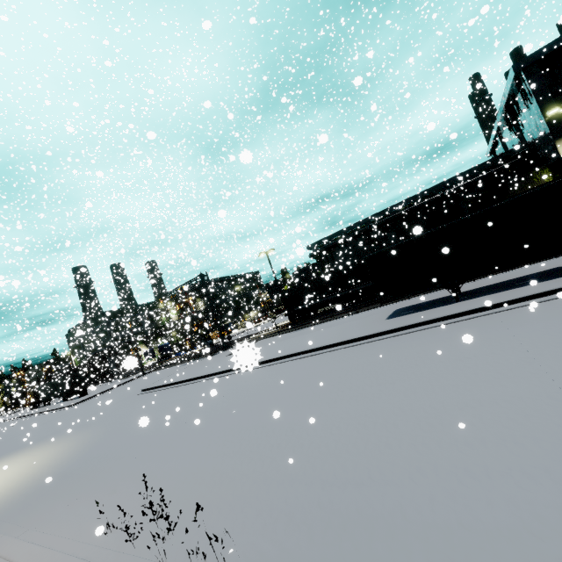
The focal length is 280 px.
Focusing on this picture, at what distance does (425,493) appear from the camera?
3.81m

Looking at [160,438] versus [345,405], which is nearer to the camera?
[345,405]

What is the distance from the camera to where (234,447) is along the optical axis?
23.7 feet

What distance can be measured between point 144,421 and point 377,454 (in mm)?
3884

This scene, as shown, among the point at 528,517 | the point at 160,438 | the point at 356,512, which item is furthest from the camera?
the point at 160,438

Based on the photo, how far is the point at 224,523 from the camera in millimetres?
4598

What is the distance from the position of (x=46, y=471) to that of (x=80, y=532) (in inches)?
291

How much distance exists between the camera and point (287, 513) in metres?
4.33

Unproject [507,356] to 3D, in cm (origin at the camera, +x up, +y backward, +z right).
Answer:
(-184, -679, 546)

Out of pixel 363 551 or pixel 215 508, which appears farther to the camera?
pixel 215 508

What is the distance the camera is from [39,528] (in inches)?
264

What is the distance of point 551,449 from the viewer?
377 cm

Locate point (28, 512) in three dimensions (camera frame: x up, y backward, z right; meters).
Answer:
(-6.45, -7.83, -7.03)

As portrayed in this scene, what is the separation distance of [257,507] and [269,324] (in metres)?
48.8

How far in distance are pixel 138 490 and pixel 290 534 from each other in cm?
484

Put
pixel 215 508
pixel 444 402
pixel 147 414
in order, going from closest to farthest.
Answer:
pixel 215 508 < pixel 444 402 < pixel 147 414

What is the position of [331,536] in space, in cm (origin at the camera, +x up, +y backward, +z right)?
(-331, -365, 66)

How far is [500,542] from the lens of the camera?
2.89m

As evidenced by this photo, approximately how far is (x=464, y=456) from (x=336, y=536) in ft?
7.18

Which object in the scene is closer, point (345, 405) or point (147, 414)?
point (345, 405)

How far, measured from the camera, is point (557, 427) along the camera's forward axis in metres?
4.11

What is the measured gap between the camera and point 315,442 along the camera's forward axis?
607cm

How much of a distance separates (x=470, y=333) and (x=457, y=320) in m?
1.92
